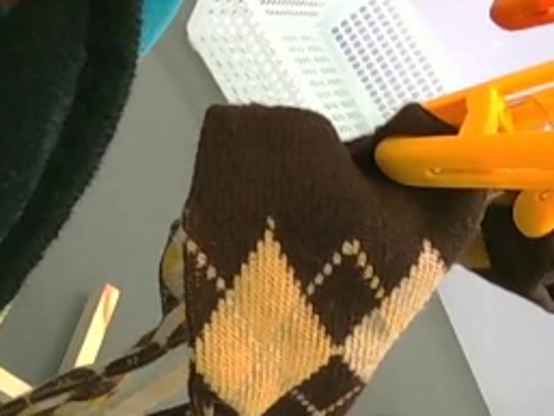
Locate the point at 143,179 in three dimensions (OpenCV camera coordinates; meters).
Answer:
(-0.113, -0.022, 0.717)

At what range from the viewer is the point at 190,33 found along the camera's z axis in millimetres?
880

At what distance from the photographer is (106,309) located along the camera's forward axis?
593mm

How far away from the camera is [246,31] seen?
0.835 metres

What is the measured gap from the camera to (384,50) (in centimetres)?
107.9

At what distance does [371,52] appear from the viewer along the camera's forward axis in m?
1.084

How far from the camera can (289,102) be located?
83.4 cm

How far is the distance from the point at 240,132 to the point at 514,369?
865 mm

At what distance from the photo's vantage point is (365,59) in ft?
3.570

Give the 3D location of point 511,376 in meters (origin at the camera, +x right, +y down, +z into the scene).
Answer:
(0.269, 0.193, 0.964)

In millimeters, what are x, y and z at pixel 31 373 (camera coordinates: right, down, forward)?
(-159, 107, 527)

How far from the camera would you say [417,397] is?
86.1cm

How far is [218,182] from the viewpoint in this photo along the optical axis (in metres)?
0.167
